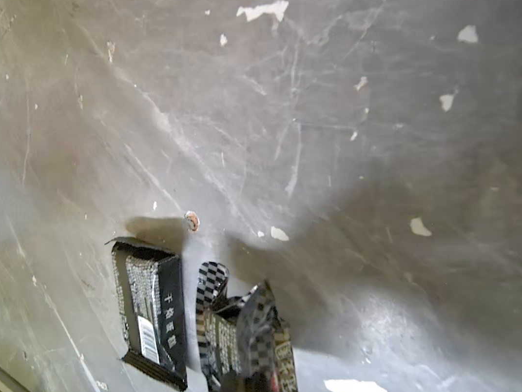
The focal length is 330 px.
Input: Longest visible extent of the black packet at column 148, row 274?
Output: 7.5 centimeters end to end.
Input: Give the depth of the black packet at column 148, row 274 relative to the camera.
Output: The depth is 16.9 centimeters.
